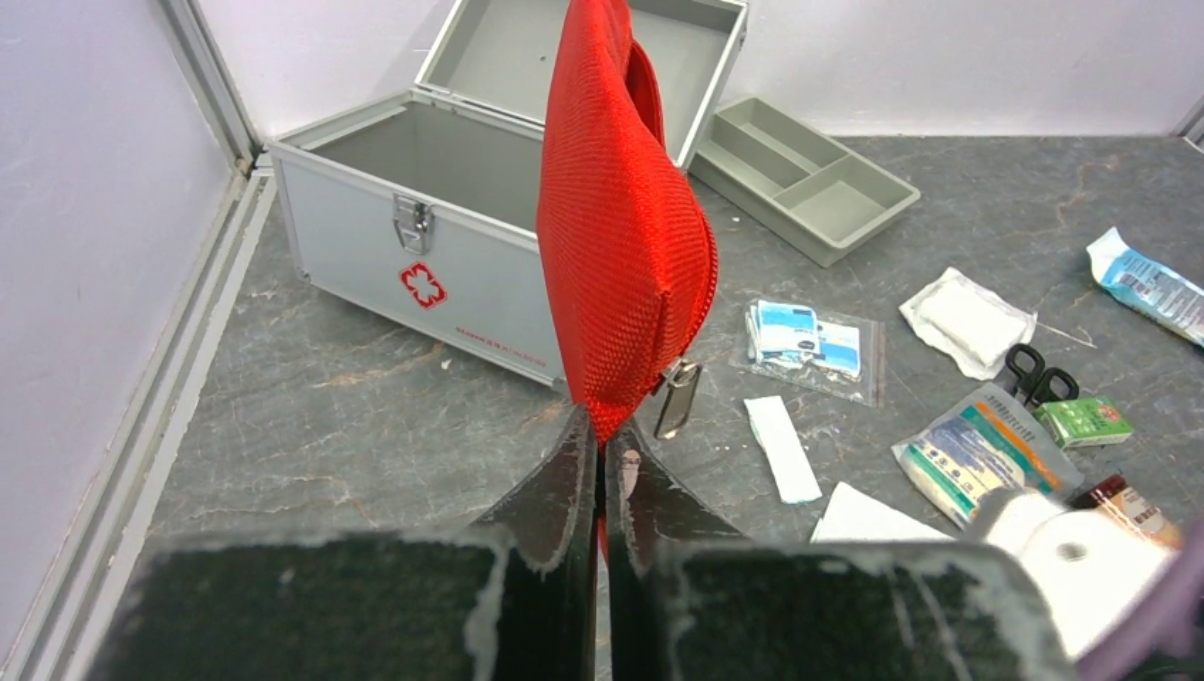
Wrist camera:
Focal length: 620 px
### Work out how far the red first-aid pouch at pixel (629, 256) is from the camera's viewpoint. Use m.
0.104 m

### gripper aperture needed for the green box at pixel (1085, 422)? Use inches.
1.5 in

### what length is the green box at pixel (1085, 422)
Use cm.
6.3 cm

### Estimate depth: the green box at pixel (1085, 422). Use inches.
18.4 in

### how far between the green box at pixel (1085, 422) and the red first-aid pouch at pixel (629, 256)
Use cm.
51.7 cm

